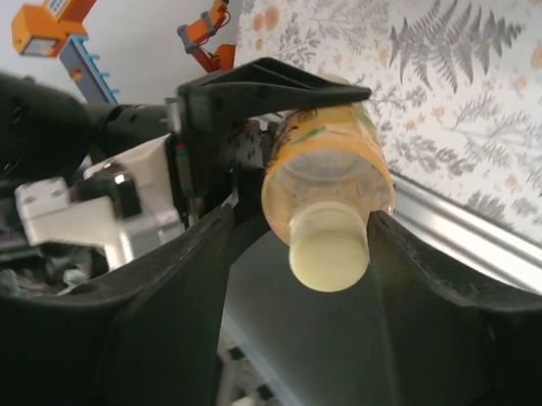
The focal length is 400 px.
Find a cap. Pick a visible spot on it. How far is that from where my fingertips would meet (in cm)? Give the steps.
Where the fingertips would meet: pixel (299, 216), depth ~ 14.9 cm
Cap: pixel (328, 250), depth ~ 14.6 cm
Forward = object depth - fingertip depth = 14.6 - 14.9 = -0.3 cm
Right of the fingertips ~ 1.0 cm
Down from the fingertips ~ 1.2 cm
Distance = sqrt(forward**2 + right**2 + down**2) = sqrt((-0.3)**2 + 1.0**2 + 1.2**2) = 1.6 cm
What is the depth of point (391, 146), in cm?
50.8
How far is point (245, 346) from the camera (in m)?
0.836
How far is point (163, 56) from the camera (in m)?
0.754
